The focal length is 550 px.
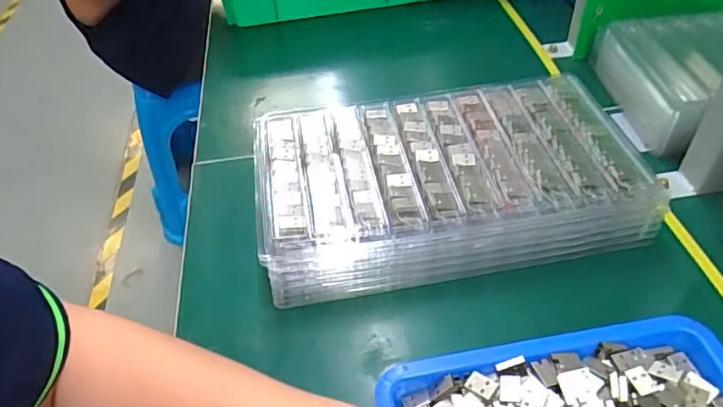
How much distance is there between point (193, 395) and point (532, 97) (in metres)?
0.364

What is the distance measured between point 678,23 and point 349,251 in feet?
1.456

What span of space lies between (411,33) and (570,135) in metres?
0.327

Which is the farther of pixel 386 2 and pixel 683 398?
pixel 386 2

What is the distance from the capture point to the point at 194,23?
1.073 m

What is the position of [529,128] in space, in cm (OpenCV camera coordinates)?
(13.9, -6.2, 45.3)

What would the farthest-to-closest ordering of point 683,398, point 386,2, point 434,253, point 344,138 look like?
point 386,2
point 344,138
point 434,253
point 683,398

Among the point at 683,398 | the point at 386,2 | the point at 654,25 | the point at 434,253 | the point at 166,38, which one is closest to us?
the point at 683,398

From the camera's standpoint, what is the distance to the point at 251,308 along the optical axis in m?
0.408

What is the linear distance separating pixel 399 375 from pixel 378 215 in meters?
0.115

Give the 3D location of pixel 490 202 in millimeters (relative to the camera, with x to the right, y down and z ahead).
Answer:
(94, -1, 401)

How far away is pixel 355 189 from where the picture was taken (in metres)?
0.414

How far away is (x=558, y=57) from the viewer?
0.633 metres

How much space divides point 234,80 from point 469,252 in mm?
374

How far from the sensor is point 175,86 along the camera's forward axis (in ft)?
3.808

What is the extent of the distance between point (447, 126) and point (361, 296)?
0.528 feet

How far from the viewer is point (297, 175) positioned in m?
0.422

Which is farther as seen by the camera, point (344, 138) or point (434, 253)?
point (344, 138)

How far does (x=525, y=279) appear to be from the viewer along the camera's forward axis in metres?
0.419

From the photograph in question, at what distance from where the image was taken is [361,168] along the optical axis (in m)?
0.431

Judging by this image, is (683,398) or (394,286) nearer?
(683,398)

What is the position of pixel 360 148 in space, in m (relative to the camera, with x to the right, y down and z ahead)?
(-0.001, -0.045, 0.449)

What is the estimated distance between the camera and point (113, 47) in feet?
3.634
